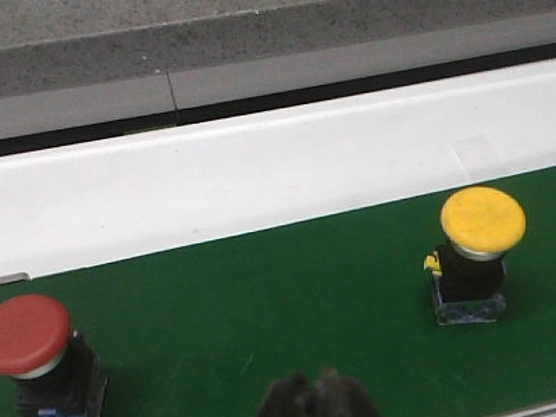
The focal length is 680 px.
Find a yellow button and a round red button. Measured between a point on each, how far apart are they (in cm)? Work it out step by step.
Yellow button: at (483, 218), depth ~ 32.1 cm
Round red button: at (22, 334), depth ~ 29.0 cm
Difference across the image ~ 20.9 cm
Depth difference = 32.1 - 29.0 = 3.1 cm
Distance = sqrt(difference across the image**2 + depth difference**2) = sqrt(20.9**2 + 3.1**2) = 21.1 cm
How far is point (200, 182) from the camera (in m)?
0.526
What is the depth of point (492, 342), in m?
0.354
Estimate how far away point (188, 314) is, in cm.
37.3
